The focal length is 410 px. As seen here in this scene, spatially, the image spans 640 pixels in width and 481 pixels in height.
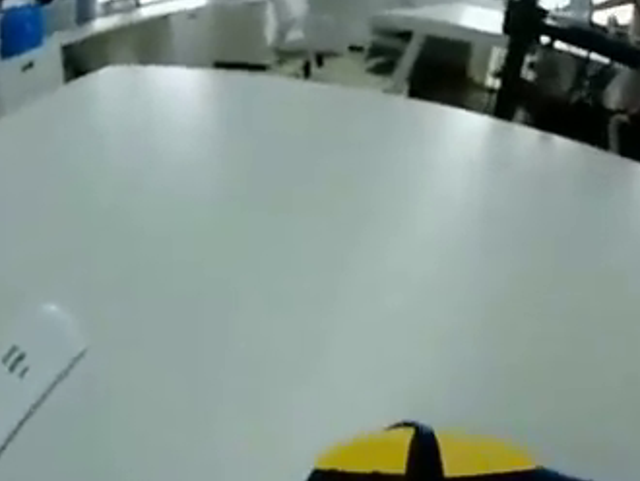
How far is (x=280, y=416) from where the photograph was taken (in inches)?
5.96

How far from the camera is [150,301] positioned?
7.95 inches

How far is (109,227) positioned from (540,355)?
0.27m

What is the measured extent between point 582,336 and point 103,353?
0.24m

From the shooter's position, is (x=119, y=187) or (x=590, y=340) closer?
(x=590, y=340)

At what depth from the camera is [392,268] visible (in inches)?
8.72

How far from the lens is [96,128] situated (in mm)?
409

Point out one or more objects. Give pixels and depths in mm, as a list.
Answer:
- white table [365, 245]: 238 mm

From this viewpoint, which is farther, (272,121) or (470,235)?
(272,121)

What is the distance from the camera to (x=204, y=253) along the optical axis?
0.23 meters

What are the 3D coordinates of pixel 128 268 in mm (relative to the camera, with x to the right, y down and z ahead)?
(-113, 15, 222)

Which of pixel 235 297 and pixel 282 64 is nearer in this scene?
pixel 235 297

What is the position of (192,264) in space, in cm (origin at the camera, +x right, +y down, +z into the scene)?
(-7.2, 1.3, 22.5)

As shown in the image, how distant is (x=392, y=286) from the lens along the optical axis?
0.21 meters

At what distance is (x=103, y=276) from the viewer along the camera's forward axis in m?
0.22

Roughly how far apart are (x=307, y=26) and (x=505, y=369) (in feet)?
11.54

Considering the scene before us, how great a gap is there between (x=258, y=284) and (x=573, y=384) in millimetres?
162

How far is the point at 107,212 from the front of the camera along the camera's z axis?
271mm
